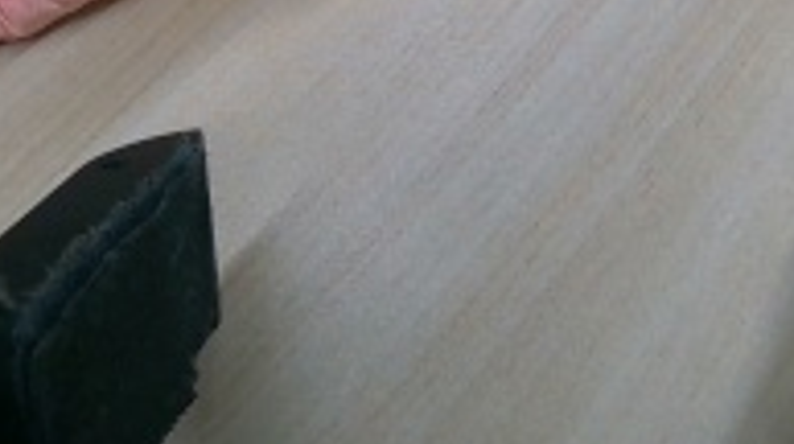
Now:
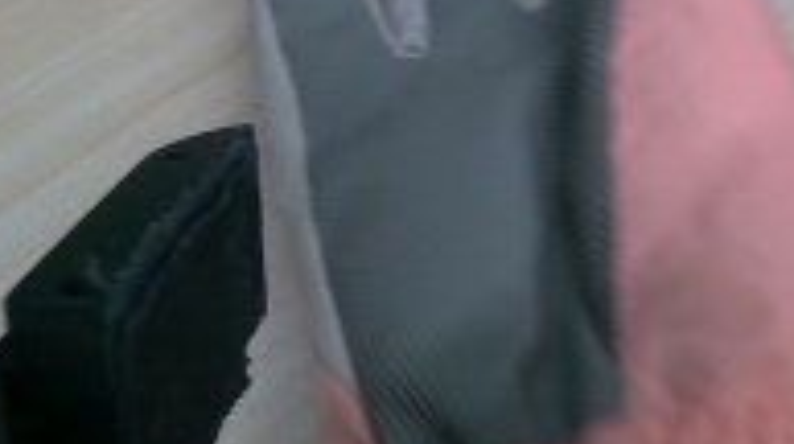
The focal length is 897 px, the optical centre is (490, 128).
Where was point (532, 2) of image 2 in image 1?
out of view
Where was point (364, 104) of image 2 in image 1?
out of view
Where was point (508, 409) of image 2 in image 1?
out of view
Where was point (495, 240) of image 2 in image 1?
out of view
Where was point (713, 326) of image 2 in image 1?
out of view
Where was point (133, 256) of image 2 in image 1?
on the gripper
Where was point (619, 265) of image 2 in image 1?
out of view
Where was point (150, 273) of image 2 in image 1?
on the gripper
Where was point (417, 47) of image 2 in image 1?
out of view
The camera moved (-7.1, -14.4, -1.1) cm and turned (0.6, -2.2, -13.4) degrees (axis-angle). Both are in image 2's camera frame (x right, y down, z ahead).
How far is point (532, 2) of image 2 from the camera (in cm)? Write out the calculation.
Match in image 1: out of view, so can't triangulate
Depth by eye ≈ 17.6 cm
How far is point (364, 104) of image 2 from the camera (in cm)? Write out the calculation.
Match in image 1: out of view, so can't triangulate
Depth by eye ≈ 16.3 cm
